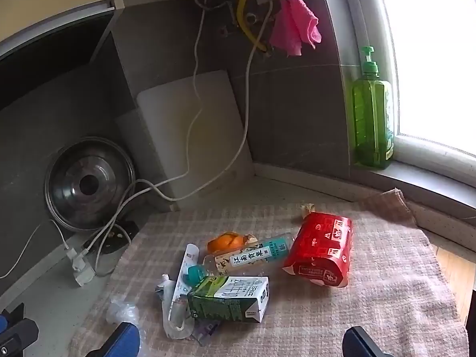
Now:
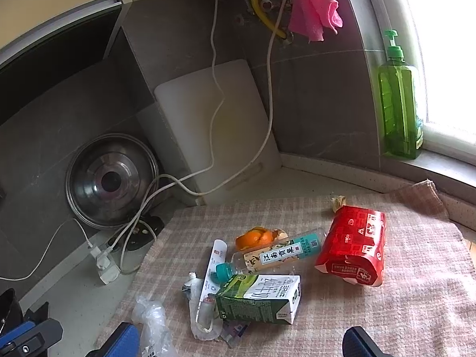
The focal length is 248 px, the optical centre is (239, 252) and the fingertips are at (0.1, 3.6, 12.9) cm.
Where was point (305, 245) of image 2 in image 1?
[274, 248]
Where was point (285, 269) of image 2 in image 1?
[254, 271]
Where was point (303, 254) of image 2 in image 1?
[272, 257]
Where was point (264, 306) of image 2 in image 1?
[233, 305]
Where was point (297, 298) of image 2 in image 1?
[265, 298]
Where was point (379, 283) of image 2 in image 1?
[344, 284]
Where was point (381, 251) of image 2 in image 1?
[347, 254]
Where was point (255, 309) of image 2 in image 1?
[225, 307]
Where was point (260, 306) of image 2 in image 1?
[230, 304]
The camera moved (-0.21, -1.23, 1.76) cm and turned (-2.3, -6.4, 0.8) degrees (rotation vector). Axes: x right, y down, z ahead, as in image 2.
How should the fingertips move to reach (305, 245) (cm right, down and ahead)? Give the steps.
Same point in image 1: (274, 248)
Lens distortion: small
Without the rotation = (274, 248) rotated by (2.3, 6.4, -0.8) degrees = (303, 237)
Disparity in y = 237 - 245 = -8 px, too small to triangulate
Depth ≈ 37.0 cm
Right of the camera ≈ 10.1 cm
Down from the camera ≈ -1.1 cm
From the fingertips = (right, down, depth) - fingertips = (10.1, -1.1, 37.0) - (0.1, 3.6, 12.9) = (10.0, -4.7, 24.1) cm
Would the fingertips close on that exact spot? no
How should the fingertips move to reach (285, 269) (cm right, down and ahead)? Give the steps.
Same point in image 1: (254, 271)
Lens distortion: small
Without the rotation = (254, 271) rotated by (2.3, 6.4, -0.8) degrees = (282, 261)
Disparity in y = 261 - 269 = -8 px, too small to triangulate
Depth ≈ 37.9 cm
Right of the camera = (x - centre x) × depth / focal length = (285 - 239) × 37.9 / 248 = 7.0 cm
Down from the camera = (y - centre y) × depth / focal length = (269 - 252) × 37.9 / 248 = 2.6 cm
From the fingertips = (right, down, depth) - fingertips = (7.0, 2.6, 37.9) - (0.1, 3.6, 12.9) = (6.9, -1.0, 25.0) cm
Would the fingertips close on that exact spot? no
